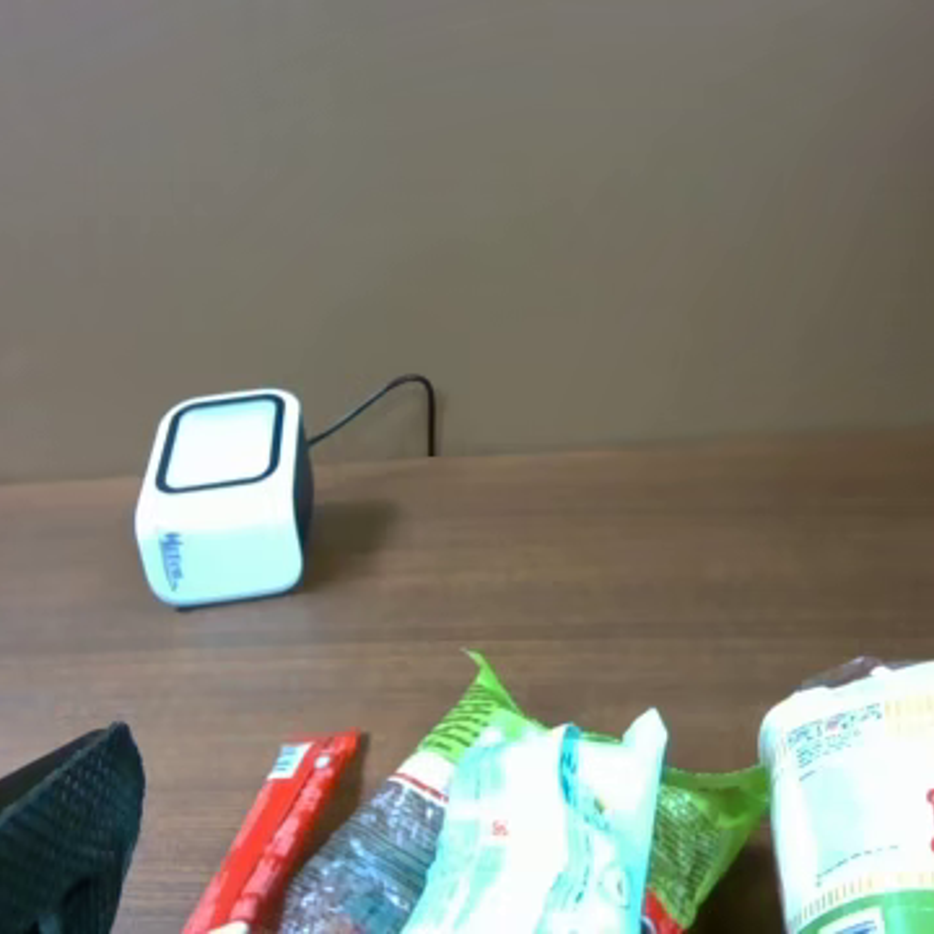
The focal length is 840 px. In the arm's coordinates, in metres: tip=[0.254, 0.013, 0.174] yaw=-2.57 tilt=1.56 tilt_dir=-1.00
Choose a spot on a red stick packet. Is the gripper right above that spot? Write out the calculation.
Red stick packet: at (260, 860)
Going straight down, the gripper lands: below the image
Offset right in the image: about -0.112 m
Offset up in the image: about 0.129 m
Image right, in the arm's axes = (cos(yaw), sin(yaw)) = (cos(-2.57), sin(-2.57)) = (-0.841, -0.541)
Image up, in the arm's axes = (-sin(yaw), cos(yaw)) = (0.541, -0.841)
Move = offset right * image right + offset up * image up = -0.112 * (-0.841, -0.541) + 0.129 * (0.541, -0.841) = (0.164, -0.048) m
Target = tip + move = (0.254, 0.013) + (0.164, -0.048) = (0.418, -0.035) m
Length of the move = sqrt(0.164^2 + (-0.048)^2) = 0.171 m
Lined up (within 0.02 m)? 0.171 >= 0.02, so no
